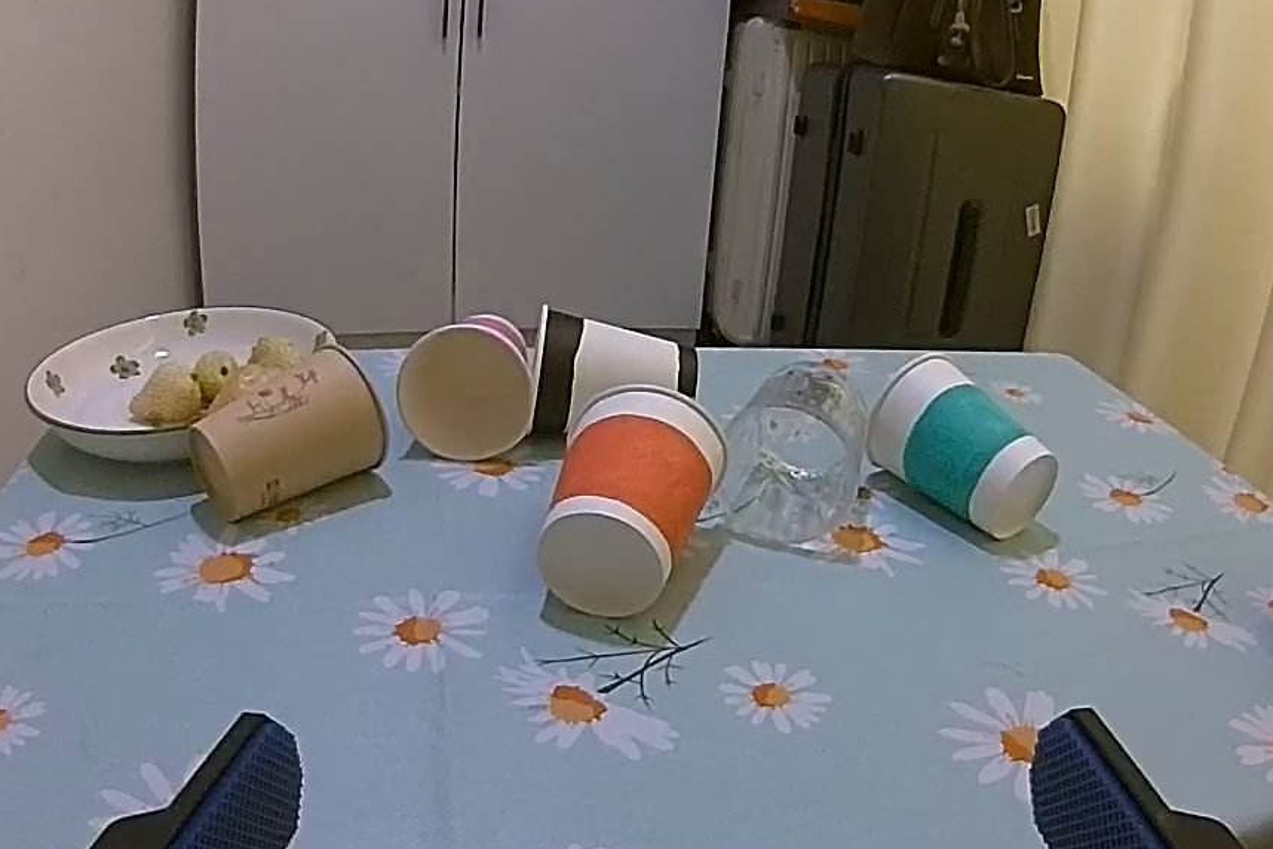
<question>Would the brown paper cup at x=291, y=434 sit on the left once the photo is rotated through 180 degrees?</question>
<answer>No.</answer>
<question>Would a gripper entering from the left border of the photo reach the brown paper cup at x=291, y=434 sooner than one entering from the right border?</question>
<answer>Yes.</answer>
